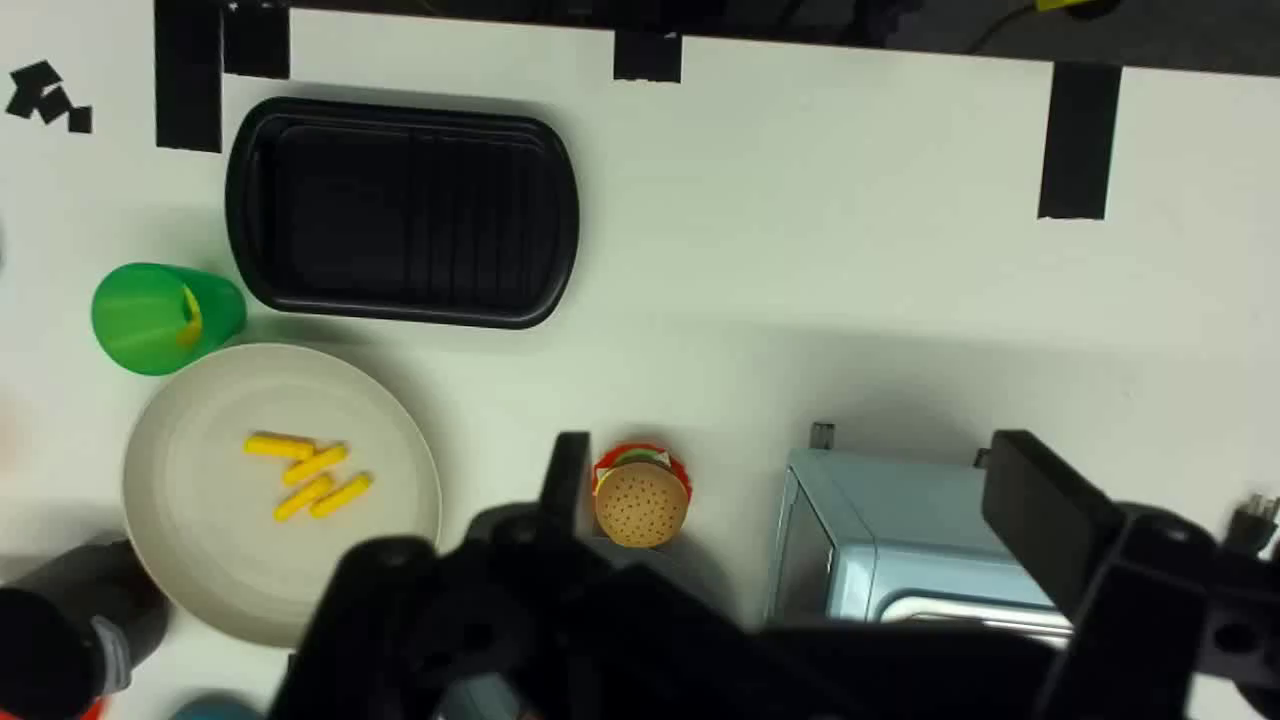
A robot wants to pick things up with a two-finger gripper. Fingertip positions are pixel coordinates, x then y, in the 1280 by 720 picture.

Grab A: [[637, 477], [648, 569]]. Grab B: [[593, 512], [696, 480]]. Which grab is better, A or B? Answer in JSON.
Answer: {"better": "B", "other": "finger_hits_object"}

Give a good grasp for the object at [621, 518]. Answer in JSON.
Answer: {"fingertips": [[594, 488], [701, 494]]}

